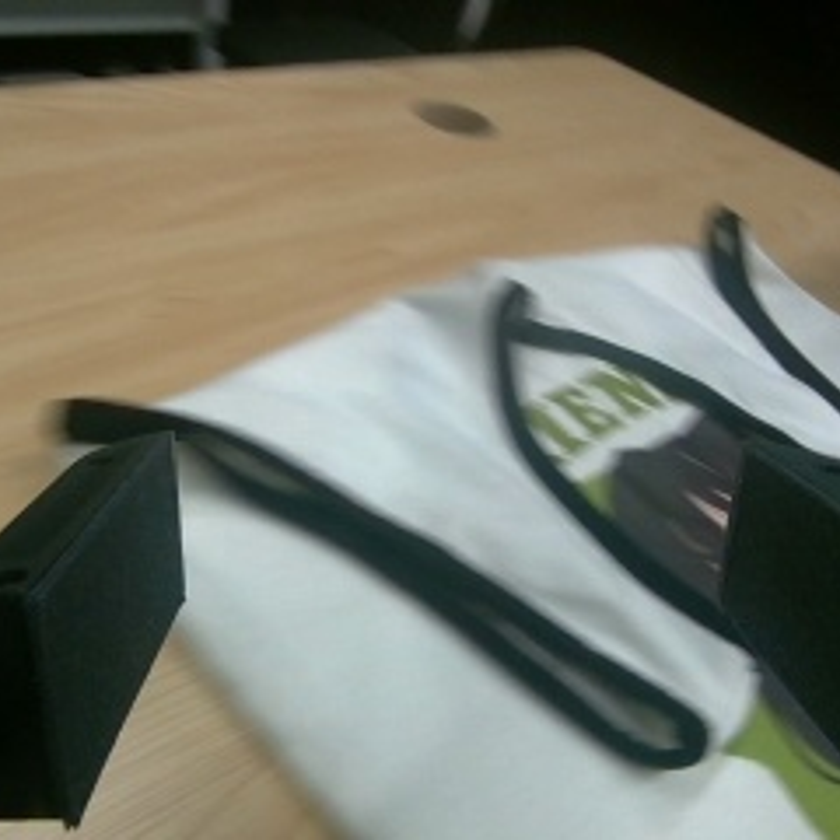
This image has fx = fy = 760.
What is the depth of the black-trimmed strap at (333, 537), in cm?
18.5
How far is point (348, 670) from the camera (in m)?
0.17
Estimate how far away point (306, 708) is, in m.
0.17
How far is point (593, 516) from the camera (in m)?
0.23
